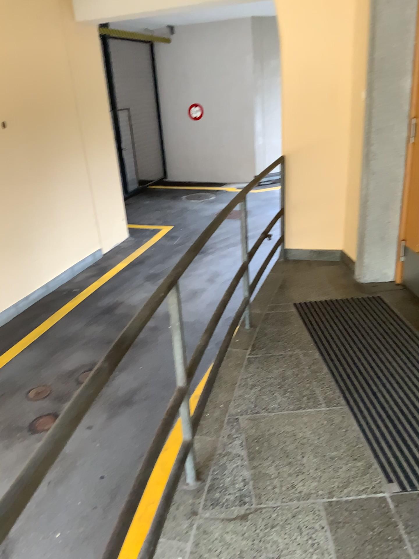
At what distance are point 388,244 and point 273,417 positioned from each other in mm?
1862

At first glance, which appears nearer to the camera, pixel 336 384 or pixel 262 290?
pixel 336 384

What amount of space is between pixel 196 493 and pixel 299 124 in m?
3.03

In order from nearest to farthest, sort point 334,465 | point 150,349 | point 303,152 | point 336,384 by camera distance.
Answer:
1. point 334,465
2. point 336,384
3. point 303,152
4. point 150,349

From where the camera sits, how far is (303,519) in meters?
1.73

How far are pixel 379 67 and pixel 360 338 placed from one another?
1.84 meters

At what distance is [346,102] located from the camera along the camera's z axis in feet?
12.0

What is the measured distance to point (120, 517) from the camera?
291 cm

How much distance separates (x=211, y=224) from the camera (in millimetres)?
2088

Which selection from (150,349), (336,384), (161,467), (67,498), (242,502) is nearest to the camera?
(161,467)

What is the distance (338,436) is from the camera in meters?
2.11

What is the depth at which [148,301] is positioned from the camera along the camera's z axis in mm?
1360

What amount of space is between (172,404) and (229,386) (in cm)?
85

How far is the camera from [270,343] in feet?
9.60

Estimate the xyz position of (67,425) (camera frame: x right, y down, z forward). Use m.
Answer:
(-0.26, 0.28, 0.86)

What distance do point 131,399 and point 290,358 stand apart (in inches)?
68.0

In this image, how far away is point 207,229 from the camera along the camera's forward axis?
2037 mm

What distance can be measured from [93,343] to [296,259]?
222cm

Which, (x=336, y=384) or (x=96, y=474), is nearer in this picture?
(x=336, y=384)

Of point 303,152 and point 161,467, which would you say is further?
point 303,152

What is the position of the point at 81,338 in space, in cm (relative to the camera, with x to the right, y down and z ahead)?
(-134, 68, 489)

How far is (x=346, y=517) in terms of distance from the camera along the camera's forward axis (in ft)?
5.65

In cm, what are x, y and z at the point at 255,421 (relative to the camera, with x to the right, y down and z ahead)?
(23, 72, 225)
